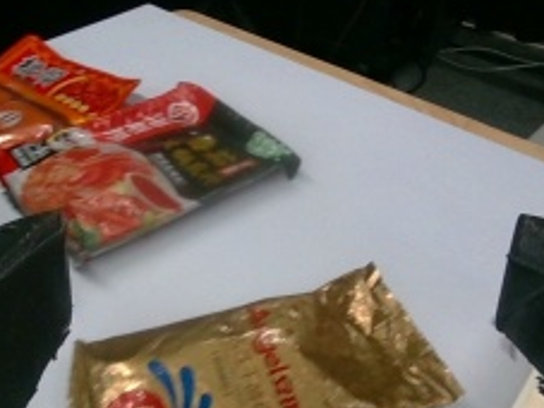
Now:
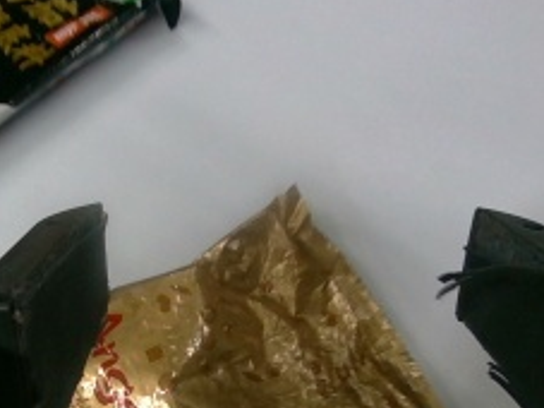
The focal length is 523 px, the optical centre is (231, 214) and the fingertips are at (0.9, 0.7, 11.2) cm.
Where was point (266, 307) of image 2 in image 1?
[351, 325]
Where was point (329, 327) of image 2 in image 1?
[389, 341]
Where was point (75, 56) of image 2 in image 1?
[236, 182]
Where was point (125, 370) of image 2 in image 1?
[273, 337]
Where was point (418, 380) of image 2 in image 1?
[445, 375]
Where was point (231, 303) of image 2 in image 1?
[331, 319]
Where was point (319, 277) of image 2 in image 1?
[385, 314]
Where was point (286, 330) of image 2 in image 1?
[362, 339]
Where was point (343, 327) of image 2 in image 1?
[399, 342]
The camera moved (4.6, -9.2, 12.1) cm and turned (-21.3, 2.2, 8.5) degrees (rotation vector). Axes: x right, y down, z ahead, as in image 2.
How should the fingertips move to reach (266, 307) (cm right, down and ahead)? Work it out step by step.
In image 1: (351, 325)
Lens distortion: small
Corrected for the turn = (351, 325) rotated by (21.3, -2.2, -8.5) degrees = (330, 111)
Disparity in y = 111 - 307 = -196 px
Pixels from centre = 111 - 214 = -103 px
Depth = (focal length * move down - pixels from centre * move ahead) / disparity = (523 * (-9.2) - (-103) * 12.1) / (-196) = (-4811.6 - (-1246.3)) / (-196) = -3565.3 / (-196) = 18.2 cm
Right of the camera = (x - centre x) * depth / focal length = (266 - 231) * 18.2 / 523 = 1.2 cm
Down from the camera = (y - centre y) * depth / focal length = (307 - 214) * 18.2 / 523 = 3.2 cm
From the fingertips = (right, down, depth) - fingertips = (1.2, 3.2, 18.2) - (0.9, 0.7, 11.2) = (0.3, 2.5, 7.0) cm
Is that point where the fingertips would close? no
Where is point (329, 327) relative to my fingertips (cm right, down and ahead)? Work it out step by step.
In image 1: (389, 341)
Lens distortion: small
Corrected for the turn = (389, 341) rotated by (21.3, -2.2, -8.5) degrees = (368, 121)
Disparity in y = 121 - 327 = -206 px
Pixels from centre = 121 - 214 = -93 px
Depth = (focal length * move down - pixels from centre * move ahead) / disparity = (523 * (-9.2) - (-93) * 12.1) / (-206) = (-4811.6 - (-1125.3)) / (-206) = -3686.3 / (-206) = 17.9 cm
Right of the camera = (x - centre x) * depth / focal length = (329 - 231) * 17.9 / 523 = 3.4 cm
Down from the camera = (y - centre y) * depth / focal length = (327 - 214) * 17.9 / 523 = 3.9 cm
From the fingertips = (right, down, depth) - fingertips = (3.4, 3.9, 17.9) - (0.9, 0.7, 11.2) = (2.5, 3.2, 6.7) cm
Is that point where the fingertips would close? no
